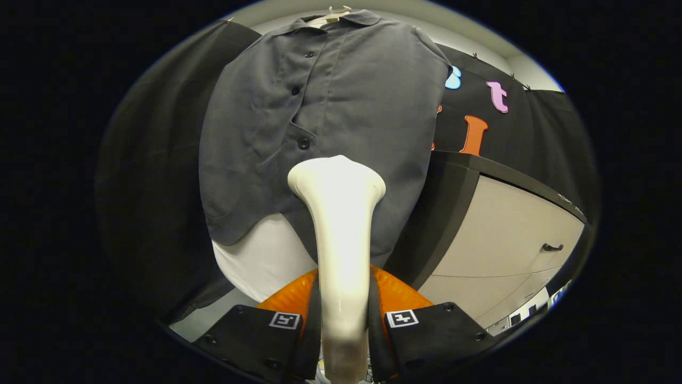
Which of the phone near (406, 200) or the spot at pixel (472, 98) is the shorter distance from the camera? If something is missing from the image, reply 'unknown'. unknown
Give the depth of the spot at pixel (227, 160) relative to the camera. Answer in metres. Estimated at 0.237m.
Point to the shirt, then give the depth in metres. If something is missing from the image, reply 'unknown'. (320, 122), 0.211m
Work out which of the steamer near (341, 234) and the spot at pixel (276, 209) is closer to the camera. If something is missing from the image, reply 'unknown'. The nearer one is the steamer near (341, 234).
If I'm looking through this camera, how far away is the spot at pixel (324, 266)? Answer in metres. About 0.115m.
